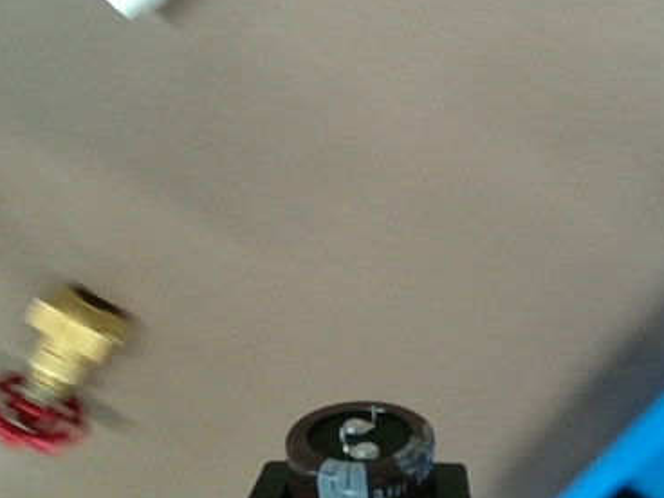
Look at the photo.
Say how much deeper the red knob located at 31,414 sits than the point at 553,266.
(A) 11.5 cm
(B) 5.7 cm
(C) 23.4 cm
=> (B)
